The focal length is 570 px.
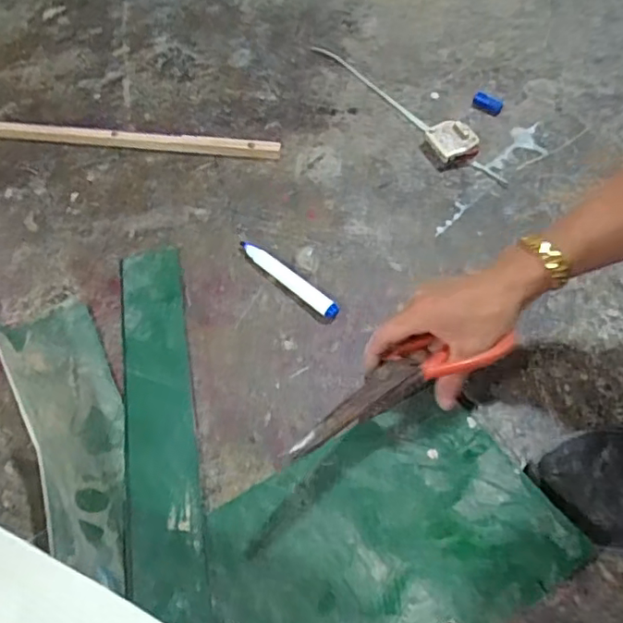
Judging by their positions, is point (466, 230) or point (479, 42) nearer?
point (466, 230)

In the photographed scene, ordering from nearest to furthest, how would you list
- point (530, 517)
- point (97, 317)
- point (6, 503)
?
1. point (530, 517)
2. point (6, 503)
3. point (97, 317)

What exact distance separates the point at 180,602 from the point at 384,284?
0.345 meters

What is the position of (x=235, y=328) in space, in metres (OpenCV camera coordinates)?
(-0.078, 0.017, 0.573)

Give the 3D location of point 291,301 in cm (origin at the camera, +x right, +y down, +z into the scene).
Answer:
(-2.1, -1.1, 58.6)

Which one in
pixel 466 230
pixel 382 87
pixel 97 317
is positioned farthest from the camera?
pixel 382 87

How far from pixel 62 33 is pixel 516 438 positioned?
0.834 m

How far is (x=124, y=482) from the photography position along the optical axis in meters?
0.493

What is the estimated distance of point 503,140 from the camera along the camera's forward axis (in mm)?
696

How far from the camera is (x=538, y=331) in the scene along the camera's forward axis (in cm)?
57.8

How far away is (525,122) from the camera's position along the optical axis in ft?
2.363

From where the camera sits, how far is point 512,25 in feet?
2.621

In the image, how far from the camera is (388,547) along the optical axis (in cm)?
45.7

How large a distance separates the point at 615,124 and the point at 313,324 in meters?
0.476

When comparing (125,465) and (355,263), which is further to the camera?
(355,263)

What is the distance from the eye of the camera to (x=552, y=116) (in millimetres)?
716

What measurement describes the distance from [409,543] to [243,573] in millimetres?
134

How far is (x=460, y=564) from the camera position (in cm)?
43.2

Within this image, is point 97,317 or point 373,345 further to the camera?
point 97,317

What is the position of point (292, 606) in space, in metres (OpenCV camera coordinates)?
(-0.015, 0.225, 0.448)

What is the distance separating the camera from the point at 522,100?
731mm

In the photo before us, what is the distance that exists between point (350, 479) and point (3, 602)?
26.8 centimetres

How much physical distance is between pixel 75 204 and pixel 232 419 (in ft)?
1.076
